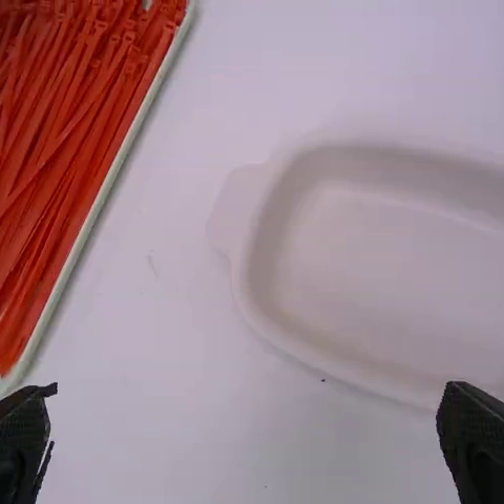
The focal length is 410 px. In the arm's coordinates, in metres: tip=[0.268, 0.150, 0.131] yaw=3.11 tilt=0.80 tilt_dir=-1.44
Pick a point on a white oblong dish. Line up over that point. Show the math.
White oblong dish: pixel (399, 274)
Going straight down, the gripper lands at: (294, 401)
Error right in the image ≈ 0.069 m
Error up in the image ≈ 0.074 m
Image right, in the arm's axes = (cos(yaw), sin(yaw)) = (cos(3.11), sin(3.11)) = (-1.000, 0.032)
Image up, in the arm's axes = (-sin(yaw), cos(yaw)) = (-0.032, -1.000)
Move = error right · image right + error up · image up = 0.069 · (-1.000, 0.032) + 0.074 · (-0.032, -1.000) = (-0.071, -0.072) m
Target = tip + move = (0.268, 0.150) + (-0.071, -0.072) = (0.197, 0.078) m
Length of the move = √((-0.071)² + (-0.072)²) = 0.101 m
Lined up before moving (within 0.02 m)? 0.101 ≥ 0.02, so no
